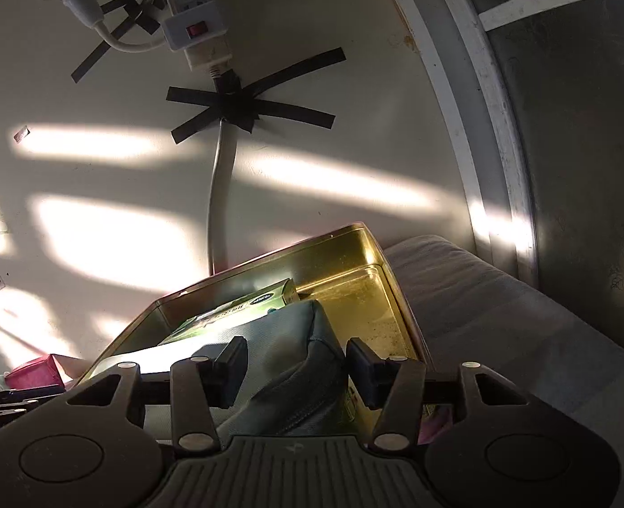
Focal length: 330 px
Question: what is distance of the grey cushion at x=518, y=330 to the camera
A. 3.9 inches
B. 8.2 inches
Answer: B

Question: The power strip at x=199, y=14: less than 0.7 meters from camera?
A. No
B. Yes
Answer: B

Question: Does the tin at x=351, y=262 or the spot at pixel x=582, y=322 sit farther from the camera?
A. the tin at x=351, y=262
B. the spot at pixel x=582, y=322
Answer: A

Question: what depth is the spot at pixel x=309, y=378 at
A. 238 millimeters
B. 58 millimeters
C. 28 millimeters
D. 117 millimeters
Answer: D

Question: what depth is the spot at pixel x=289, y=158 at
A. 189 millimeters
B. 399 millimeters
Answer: B

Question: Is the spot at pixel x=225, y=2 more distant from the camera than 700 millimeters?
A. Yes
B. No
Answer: B

